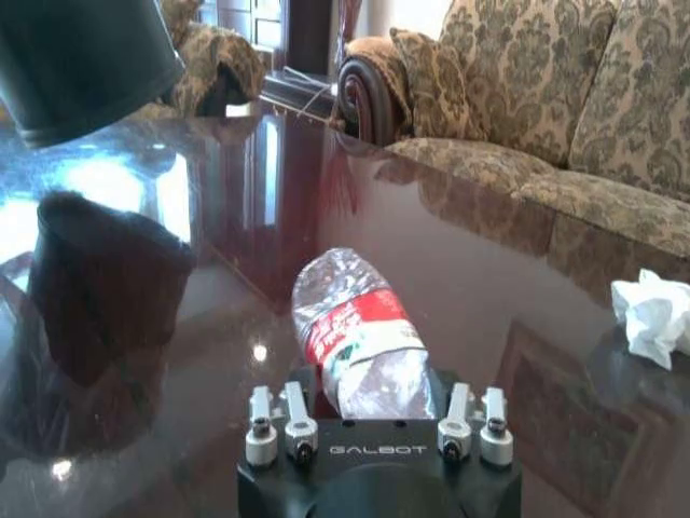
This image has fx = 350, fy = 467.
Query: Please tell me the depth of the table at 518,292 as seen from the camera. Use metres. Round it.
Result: Estimated at 0.41 metres.
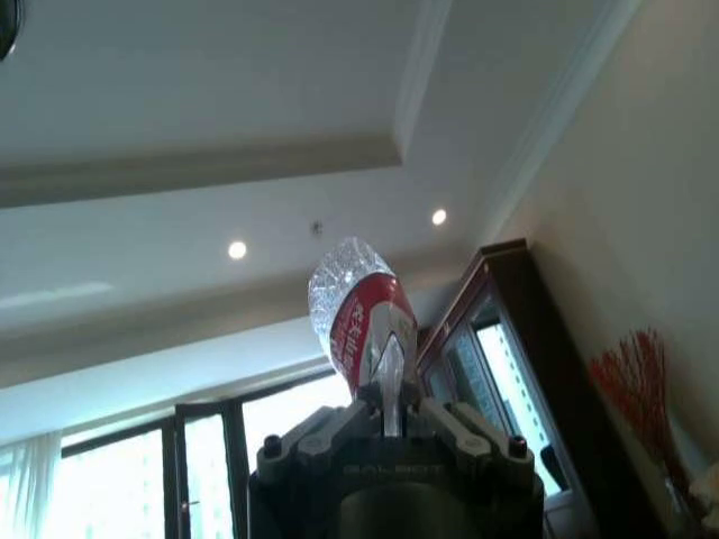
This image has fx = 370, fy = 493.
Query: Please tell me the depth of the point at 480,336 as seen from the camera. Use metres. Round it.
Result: Estimated at 2.85 metres.
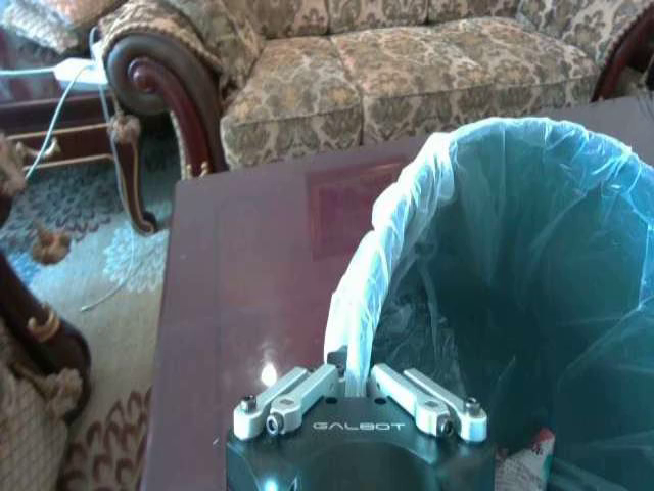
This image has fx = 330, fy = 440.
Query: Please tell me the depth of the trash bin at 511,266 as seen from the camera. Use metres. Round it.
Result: Estimated at 0.31 metres.
